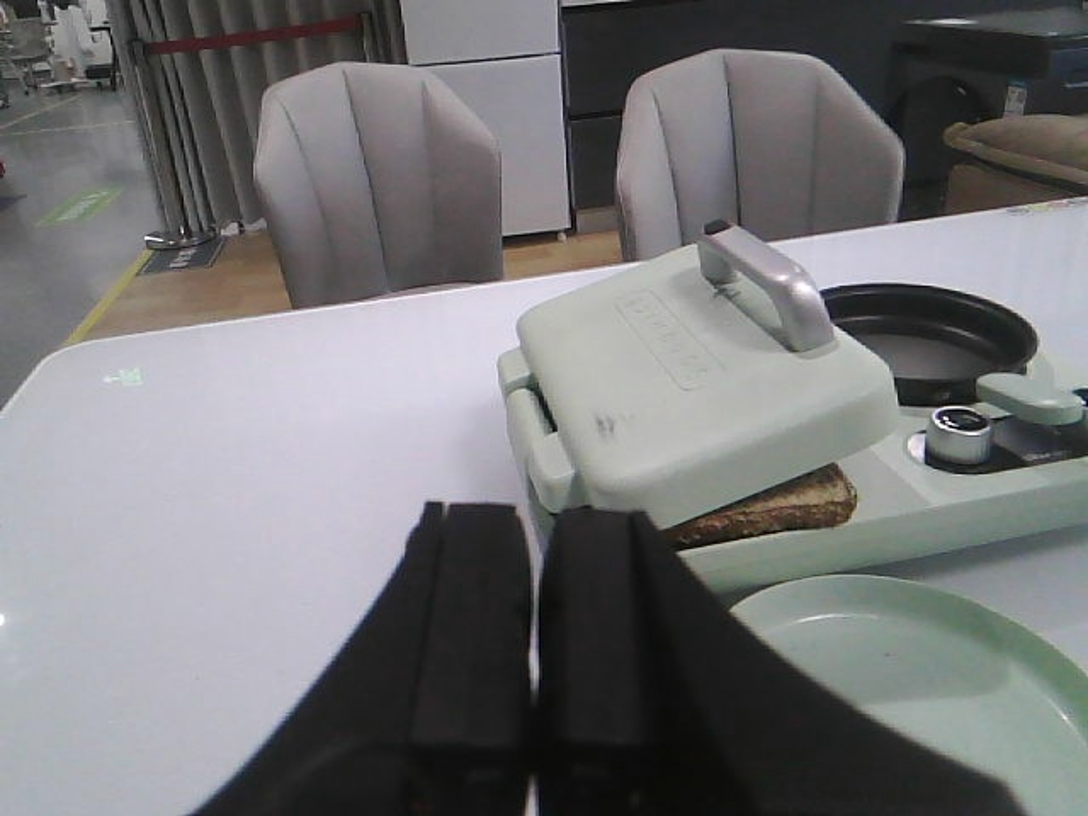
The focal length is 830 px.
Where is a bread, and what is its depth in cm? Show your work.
Location: (813, 500)
Edges: (697, 547), (853, 487)
Size in the image = √((853 - 697)² + (547 - 487)²) = 167 px
Actual size ≈ 8.4 cm
Distance = focal length · actual size / size in the image = 830 · 8.4 / 167 = 41.7 cm
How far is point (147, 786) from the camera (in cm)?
38.9
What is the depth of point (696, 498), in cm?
40.5
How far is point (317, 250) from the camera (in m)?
1.66
